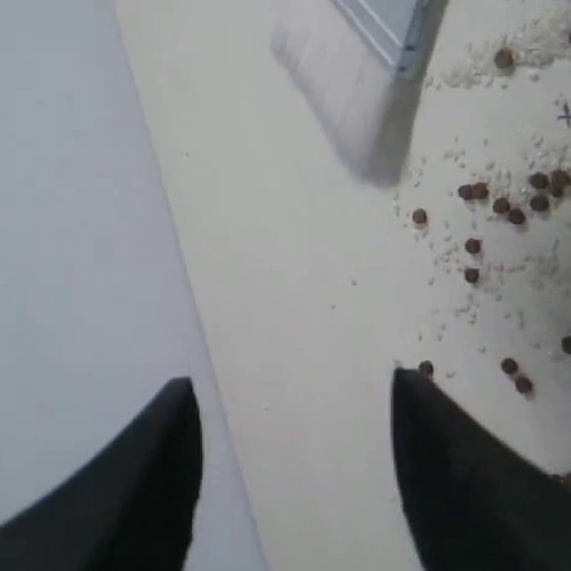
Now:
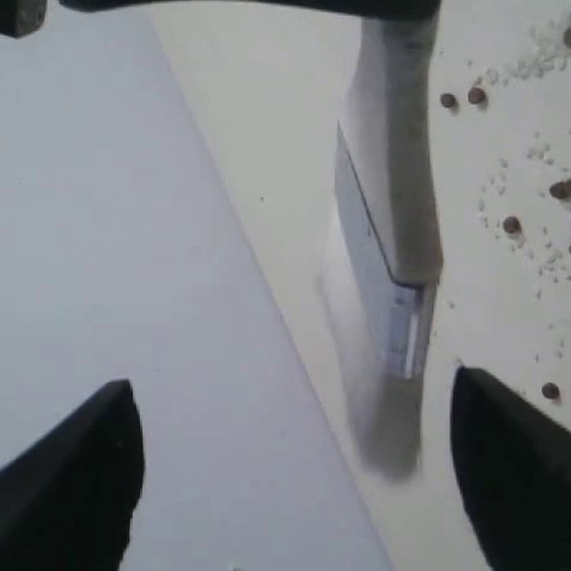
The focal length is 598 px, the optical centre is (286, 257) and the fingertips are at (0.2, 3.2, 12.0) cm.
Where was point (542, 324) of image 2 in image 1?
[429, 309]
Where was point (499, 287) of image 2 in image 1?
[399, 271]
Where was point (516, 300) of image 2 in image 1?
[411, 284]
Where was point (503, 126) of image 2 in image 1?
[429, 126]
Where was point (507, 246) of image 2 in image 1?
[412, 235]
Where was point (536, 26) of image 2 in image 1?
[474, 42]
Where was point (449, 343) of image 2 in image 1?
[345, 318]
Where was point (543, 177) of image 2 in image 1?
[454, 178]
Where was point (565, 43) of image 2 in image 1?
[495, 62]
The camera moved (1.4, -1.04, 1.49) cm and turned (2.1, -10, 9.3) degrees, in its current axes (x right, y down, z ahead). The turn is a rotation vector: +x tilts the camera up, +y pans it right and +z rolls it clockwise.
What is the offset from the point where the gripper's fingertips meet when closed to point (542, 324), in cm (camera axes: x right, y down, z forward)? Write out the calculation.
Match in image 1: (429, 309)
Lens distortion: small
With the camera's turn undone = (429, 309) rotated by (-2.1, 10, -9.3) degrees = (555, 301)
Parallax in y = 301 - 324 = -23 px
Pixels from centre = 301 - 257 = 44 px
Depth = (focal length × move down - pixels from centre × move ahead) / parallax = (598 × (-1.04) - 44 × 1.49) / (-23) = (-621.92 - 65.56) / (-23) = -687.48 / (-23) = 29.9 cm
Right of the camera = (x - centre x) × depth / focal length = (542 - 286) × 29.9 / 598 = 12.8 cm
Down from the camera = (y - centre y) × depth / focal length = (324 - 257) × 29.9 / 598 = 3.4 cm
Offset = (right, down, depth) - fingertips = (12.8, 3.4, 29.9) - (0.2, 3.2, 12.0) = (12.6, 0.2, 17.9) cm
Between the fingers? no
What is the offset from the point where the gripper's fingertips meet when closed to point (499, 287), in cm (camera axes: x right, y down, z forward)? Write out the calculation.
Match in image 1: (399, 271)
Lens distortion: small
With the camera's turn undone = (399, 271) rotated by (-2.1, 10, -9.3) degrees = (514, 266)
Parallax in y = 266 - 287 = -21 px
Pixels from centre = 266 - 257 = 9 px
Depth = (focal length × move down - pixels from centre × move ahead) / parallax = (598 × (-1.04) - 9 × 1.49) / (-21) = (-621.92 - 13.41) / (-21) = -635.33 / (-21) = 30.3 cm
Right of the camera = (x - centre x) × depth / focal length = (499 - 286) × 30.3 / 598 = 10.8 cm
Down from the camera = (y - centre y) × depth / focal length = (287 - 257) × 30.3 / 598 = 1.5 cm
Offset = (right, down, depth) - fingertips = (10.8, 1.5, 30.3) - (0.2, 3.2, 12.0) = (10.6, -1.7, 18.3) cm
Between the fingers? no
